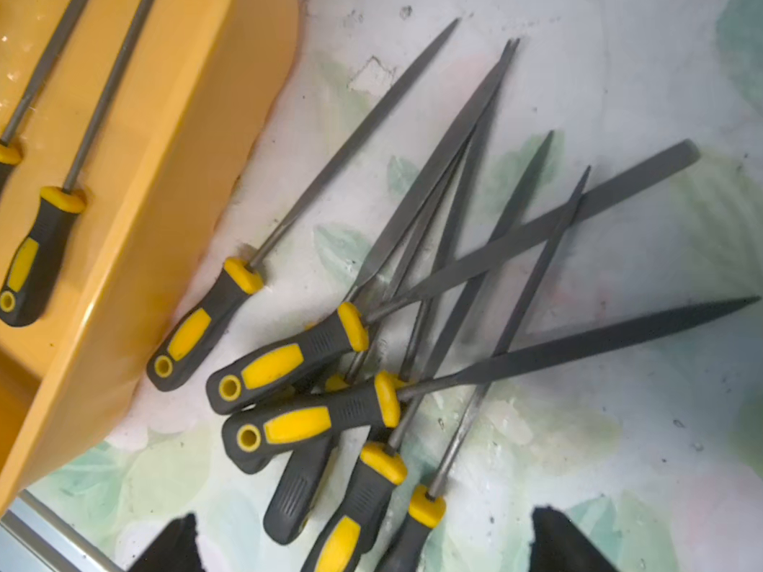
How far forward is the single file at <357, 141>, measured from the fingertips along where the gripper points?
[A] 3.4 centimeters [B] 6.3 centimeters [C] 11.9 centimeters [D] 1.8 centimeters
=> C
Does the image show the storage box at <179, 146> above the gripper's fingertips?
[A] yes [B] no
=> A
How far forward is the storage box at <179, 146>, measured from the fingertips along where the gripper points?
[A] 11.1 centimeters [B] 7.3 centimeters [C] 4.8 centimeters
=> B
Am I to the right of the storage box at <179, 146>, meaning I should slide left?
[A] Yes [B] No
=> A
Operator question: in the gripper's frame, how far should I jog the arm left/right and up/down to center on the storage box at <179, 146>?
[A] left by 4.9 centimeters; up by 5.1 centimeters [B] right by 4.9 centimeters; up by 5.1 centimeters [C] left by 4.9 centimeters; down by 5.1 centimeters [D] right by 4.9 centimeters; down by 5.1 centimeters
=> A
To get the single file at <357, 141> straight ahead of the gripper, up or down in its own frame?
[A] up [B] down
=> A
